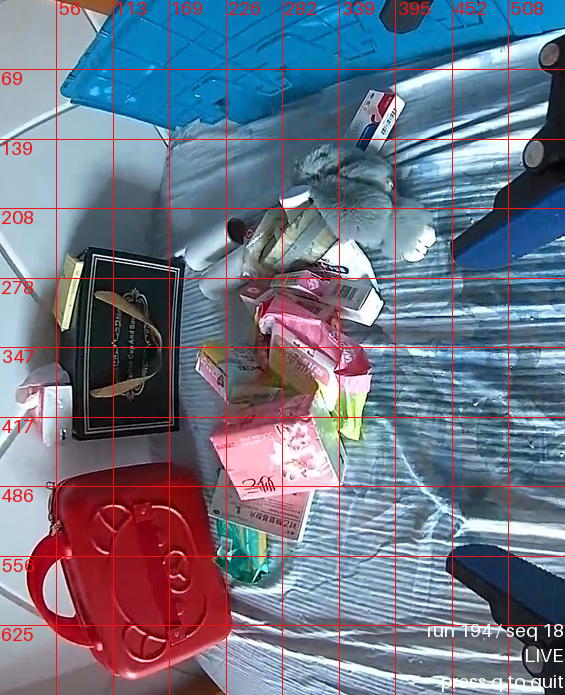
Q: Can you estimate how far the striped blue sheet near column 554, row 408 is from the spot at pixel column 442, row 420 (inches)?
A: 4.2 inches
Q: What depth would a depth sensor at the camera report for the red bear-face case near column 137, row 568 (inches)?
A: 17.2 inches
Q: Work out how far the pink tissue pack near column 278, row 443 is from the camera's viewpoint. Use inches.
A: 14.4 inches
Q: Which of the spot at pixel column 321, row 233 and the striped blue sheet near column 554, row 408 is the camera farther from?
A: The spot at pixel column 321, row 233
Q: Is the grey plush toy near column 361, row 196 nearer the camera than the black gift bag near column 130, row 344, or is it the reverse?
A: The grey plush toy
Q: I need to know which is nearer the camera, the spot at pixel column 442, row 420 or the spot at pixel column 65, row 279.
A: The spot at pixel column 442, row 420
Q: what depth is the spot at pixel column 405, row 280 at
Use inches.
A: 14.7 inches
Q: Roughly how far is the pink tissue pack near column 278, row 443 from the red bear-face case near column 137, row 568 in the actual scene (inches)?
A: 11.1 inches
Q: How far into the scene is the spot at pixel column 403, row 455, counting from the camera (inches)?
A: 14.1 inches
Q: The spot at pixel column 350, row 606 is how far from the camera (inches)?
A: 15.2 inches
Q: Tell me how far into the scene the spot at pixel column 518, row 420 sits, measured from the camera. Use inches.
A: 11.3 inches
